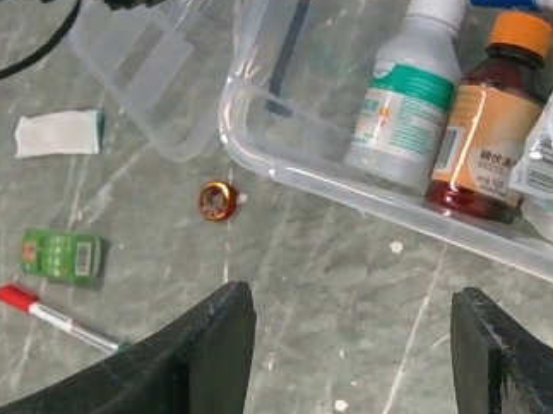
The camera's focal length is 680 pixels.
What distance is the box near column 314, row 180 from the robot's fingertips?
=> 11.7 cm
